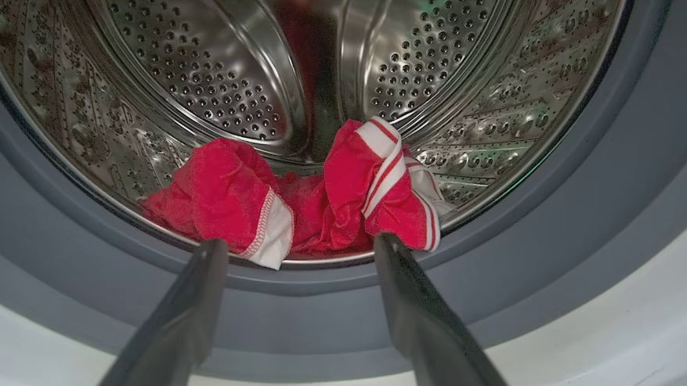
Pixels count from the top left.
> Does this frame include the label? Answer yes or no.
No
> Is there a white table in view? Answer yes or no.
No
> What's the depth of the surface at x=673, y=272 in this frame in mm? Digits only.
175
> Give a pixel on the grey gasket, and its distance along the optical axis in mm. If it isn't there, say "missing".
x=312, y=312, 227 mm
